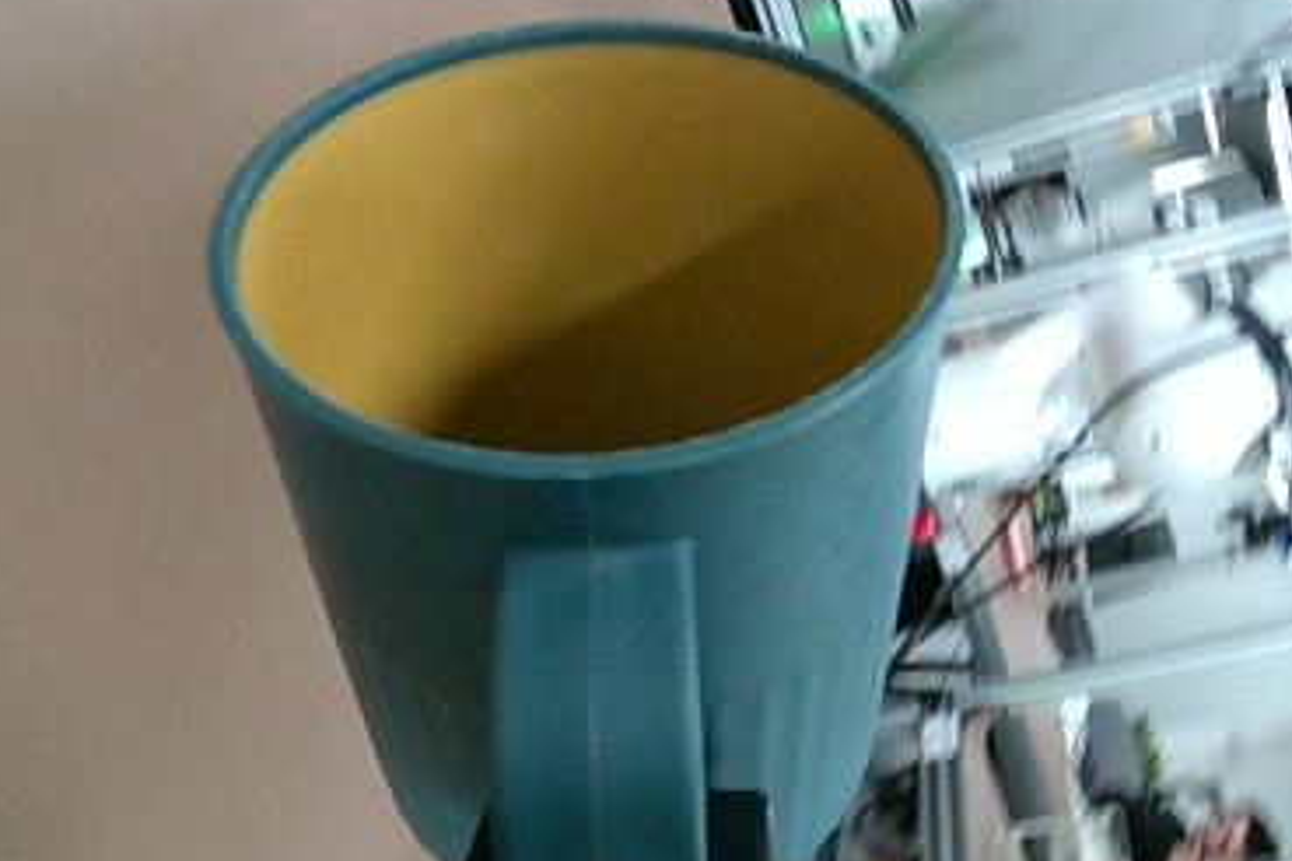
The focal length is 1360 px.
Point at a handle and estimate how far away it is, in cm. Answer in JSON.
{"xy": [600, 831], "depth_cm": 11.2}
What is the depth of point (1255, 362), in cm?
101.6
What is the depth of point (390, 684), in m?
0.150
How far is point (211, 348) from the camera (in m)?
0.491
